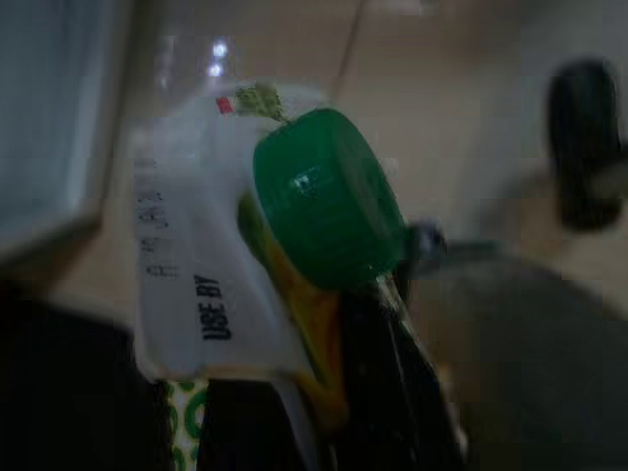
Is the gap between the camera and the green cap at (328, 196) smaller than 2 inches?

Nope

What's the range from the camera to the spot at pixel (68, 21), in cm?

52.3 centimeters

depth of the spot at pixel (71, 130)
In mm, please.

578 millimeters

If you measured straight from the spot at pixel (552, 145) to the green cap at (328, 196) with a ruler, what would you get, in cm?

55.5 centimeters

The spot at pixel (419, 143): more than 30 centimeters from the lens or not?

Yep

